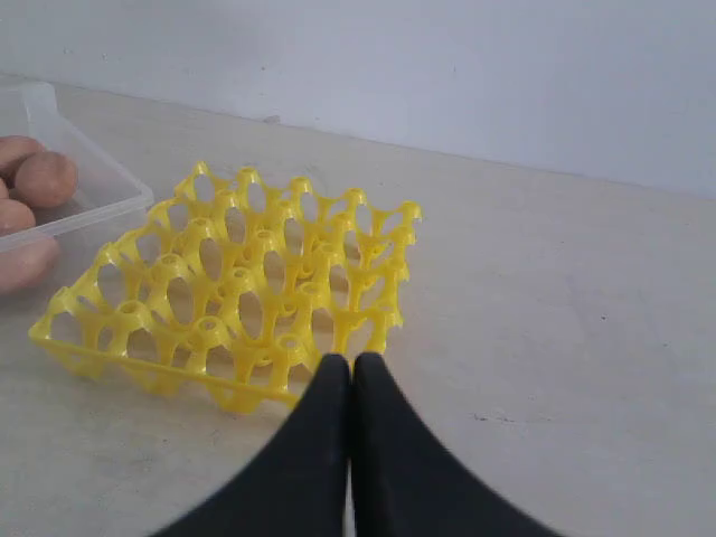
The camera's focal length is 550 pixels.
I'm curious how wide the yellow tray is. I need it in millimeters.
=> 211 millimetres.
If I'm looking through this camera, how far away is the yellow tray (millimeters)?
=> 327 millimetres.
